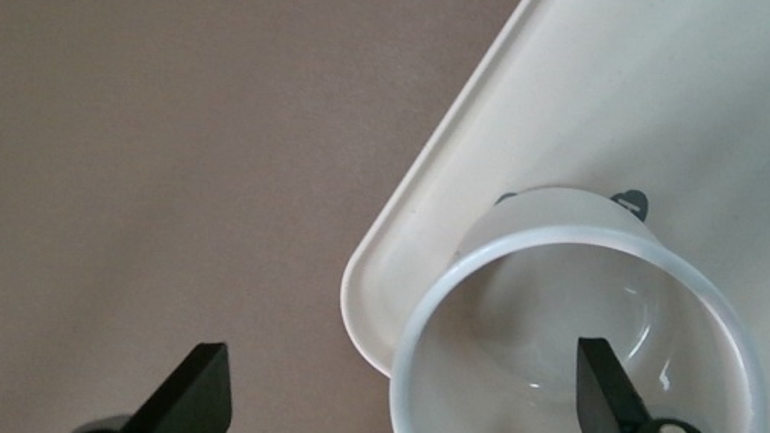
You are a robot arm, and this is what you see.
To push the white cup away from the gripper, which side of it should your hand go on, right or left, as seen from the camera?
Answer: left
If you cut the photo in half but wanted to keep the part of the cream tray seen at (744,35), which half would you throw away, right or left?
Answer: left
